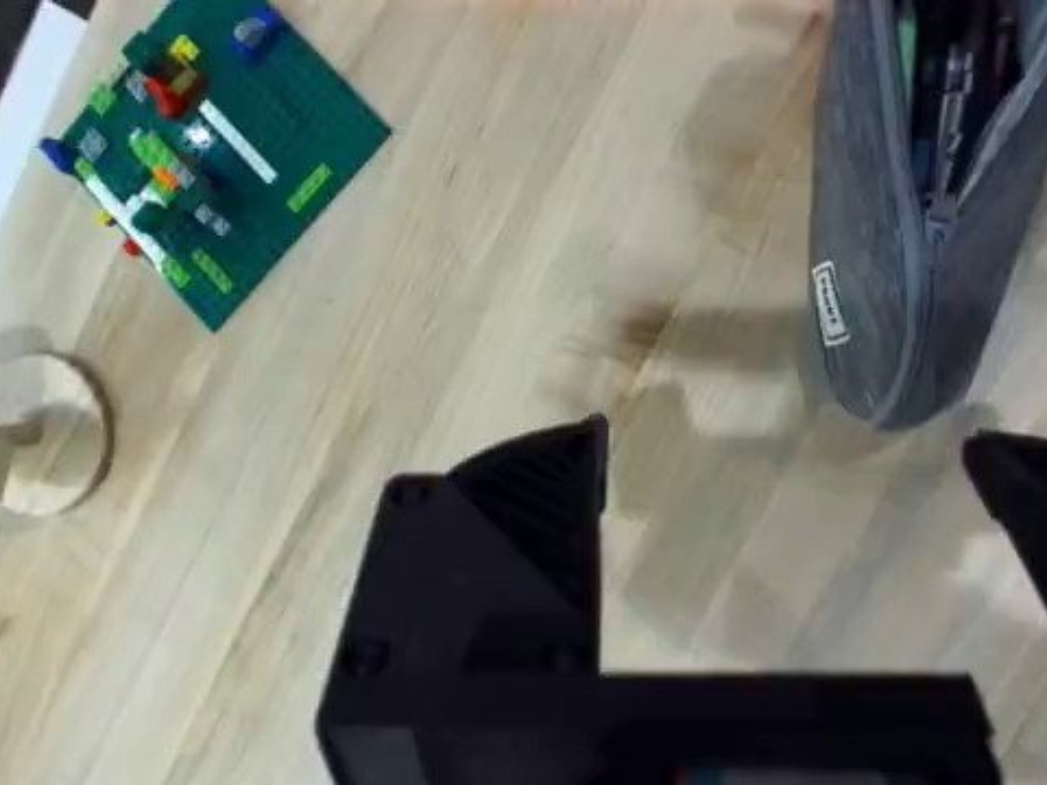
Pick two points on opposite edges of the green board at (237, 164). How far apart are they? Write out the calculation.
Real size ≈ 13.9 cm
Edge pixels: (123, 50), (305, 232)
Size in pixels = √((305 − 123)² + (232 − 50)²) = 257 px
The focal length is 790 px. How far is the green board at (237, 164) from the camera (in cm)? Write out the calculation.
Depth = focal length × real size / size in pixels = 790 × 13.9 / 257 = 42.7 cm
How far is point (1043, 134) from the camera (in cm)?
31.8
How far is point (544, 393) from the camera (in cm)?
43.5
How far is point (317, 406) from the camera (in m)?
0.462
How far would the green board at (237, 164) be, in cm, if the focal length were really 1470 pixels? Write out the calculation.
Depth = focal length × real size / size in pixels = 1470 × 13.9 / 257 = 79.5 cm
